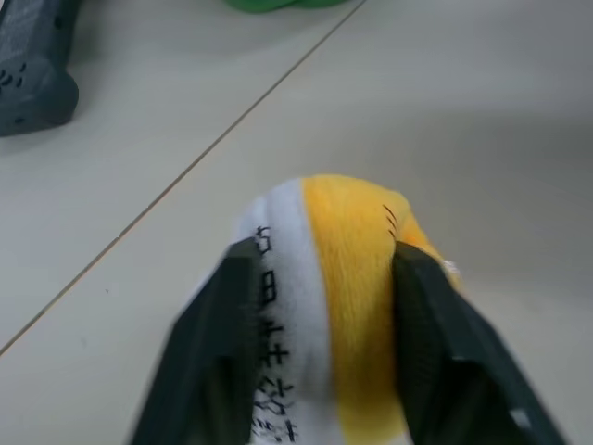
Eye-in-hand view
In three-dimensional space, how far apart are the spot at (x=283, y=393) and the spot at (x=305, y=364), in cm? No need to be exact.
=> 1
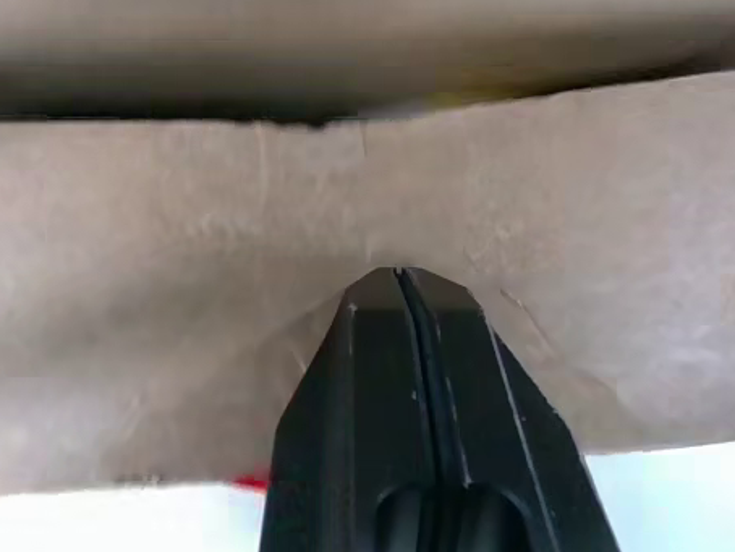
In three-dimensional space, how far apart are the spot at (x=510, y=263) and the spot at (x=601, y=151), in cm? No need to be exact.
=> 2
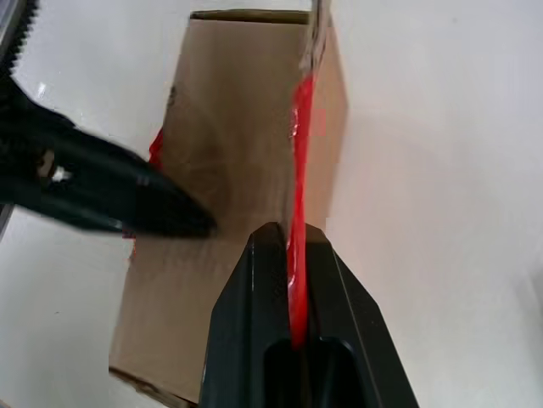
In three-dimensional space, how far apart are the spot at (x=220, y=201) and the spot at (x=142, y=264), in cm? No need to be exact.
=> 4
